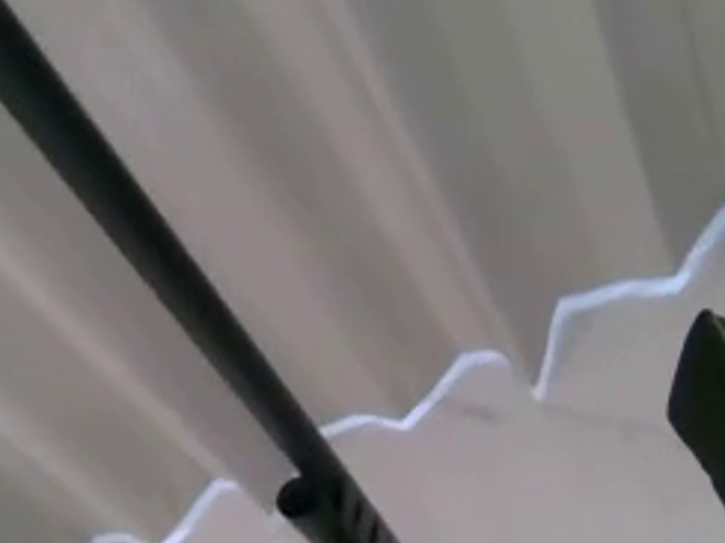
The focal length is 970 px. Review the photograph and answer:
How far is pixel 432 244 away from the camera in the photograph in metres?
1.218

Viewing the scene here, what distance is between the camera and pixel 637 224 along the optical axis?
4.252ft

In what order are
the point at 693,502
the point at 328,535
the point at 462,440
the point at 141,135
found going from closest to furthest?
the point at 328,535, the point at 141,135, the point at 693,502, the point at 462,440

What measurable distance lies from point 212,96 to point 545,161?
1.396 ft

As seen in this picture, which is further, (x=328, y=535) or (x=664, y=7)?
(x=664, y=7)

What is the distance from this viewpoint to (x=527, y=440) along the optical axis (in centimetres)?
129.0

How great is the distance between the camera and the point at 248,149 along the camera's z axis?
42.03 inches

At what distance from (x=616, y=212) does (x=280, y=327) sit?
0.446m

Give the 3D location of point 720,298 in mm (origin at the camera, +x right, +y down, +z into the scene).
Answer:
(455, 39, 1315)

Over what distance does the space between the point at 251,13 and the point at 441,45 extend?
0.719ft

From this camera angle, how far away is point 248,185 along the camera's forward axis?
1.097 meters

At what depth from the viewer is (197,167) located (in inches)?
41.86

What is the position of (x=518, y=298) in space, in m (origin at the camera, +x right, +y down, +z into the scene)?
(0.200, 0.038, 1.309)

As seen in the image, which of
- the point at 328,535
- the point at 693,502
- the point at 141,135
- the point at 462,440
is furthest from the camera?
the point at 462,440

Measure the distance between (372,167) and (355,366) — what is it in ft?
0.986

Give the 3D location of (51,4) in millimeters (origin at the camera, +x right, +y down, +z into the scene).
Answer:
(-291, -250, 899)

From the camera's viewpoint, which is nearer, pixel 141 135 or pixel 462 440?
pixel 141 135

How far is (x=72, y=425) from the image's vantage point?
4.053 feet

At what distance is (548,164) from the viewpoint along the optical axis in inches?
48.04

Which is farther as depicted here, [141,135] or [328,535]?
[141,135]

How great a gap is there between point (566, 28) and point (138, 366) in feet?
2.047

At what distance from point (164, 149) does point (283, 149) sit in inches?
5.21

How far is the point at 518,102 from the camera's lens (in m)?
1.153
